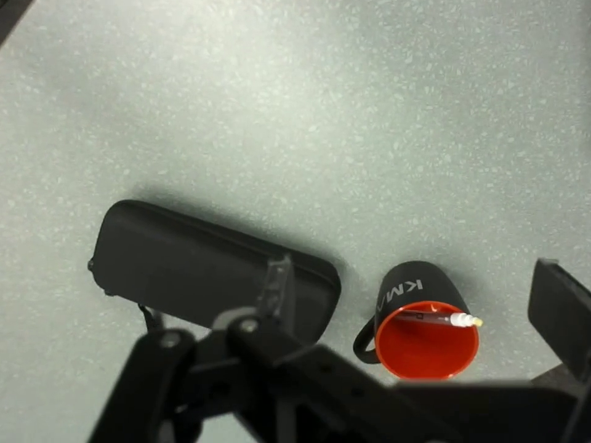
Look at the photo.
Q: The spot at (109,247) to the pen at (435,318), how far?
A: The 3D distance between the spot at (109,247) and the pen at (435,318) comes to 11.9 in.
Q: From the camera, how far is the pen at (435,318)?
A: Looking through the camera, the pen at (435,318) is about 15.4 in away.
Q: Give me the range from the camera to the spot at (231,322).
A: Measured from the camera, the spot at (231,322) is 4.6 in away.
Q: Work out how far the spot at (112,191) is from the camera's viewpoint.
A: The camera is separated from the spot at (112,191) by 18.2 in.
